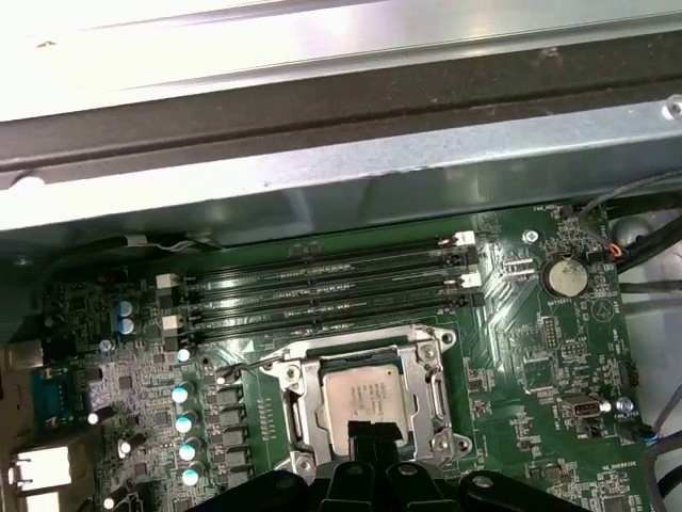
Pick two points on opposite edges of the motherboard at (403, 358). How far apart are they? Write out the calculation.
Actual span ≈ 29.5 cm
Endpoints: (43, 358), (630, 358)
Span in the image = 630 - 43 = 587 px
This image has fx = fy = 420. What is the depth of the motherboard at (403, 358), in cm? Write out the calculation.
Depth = focal length · actual span / span in the image = 420 · 29.5 / 587 = 21.1 cm
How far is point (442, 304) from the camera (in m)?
0.218
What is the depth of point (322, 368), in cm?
21.4
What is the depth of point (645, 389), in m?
0.234
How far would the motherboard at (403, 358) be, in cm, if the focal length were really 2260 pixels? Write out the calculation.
Depth = focal length · actual span / span in the image = 2260 · 29.5 / 587 = 113.6 cm
